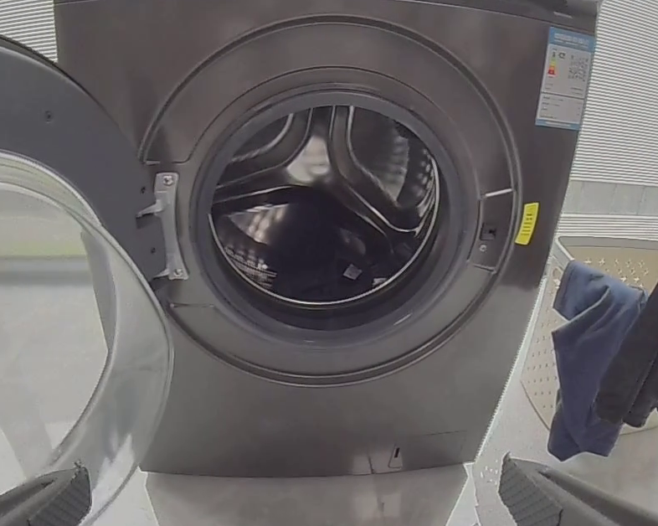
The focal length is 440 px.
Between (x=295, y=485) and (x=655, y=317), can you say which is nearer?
(x=655, y=317)

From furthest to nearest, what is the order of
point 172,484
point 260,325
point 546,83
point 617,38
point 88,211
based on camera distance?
1. point 617,38
2. point 172,484
3. point 260,325
4. point 546,83
5. point 88,211

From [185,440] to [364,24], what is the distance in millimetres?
612

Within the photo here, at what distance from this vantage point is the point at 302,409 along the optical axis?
61.0cm

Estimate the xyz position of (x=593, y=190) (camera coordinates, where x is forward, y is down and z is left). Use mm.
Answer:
(1451, -258, -969)

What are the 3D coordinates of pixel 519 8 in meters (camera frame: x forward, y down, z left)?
(0.393, -0.260, -0.201)

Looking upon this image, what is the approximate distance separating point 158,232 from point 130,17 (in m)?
0.217

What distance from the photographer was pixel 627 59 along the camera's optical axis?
1236mm

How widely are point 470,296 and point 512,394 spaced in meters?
0.496

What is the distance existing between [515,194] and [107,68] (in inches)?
18.49

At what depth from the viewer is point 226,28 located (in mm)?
372

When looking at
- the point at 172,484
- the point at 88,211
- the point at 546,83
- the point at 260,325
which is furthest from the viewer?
the point at 172,484

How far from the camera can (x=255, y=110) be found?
0.417 meters

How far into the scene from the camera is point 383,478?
2.351 ft

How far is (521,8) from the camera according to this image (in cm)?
39.3

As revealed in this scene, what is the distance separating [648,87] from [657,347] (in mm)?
1403

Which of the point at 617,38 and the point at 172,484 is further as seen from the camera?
the point at 617,38

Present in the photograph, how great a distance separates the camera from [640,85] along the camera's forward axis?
4.221ft

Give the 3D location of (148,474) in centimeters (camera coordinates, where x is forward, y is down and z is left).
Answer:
(66.7, 36.9, 30.5)

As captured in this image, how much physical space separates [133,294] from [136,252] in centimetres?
9.1

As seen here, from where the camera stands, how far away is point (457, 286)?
551 mm

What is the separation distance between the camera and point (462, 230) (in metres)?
0.514
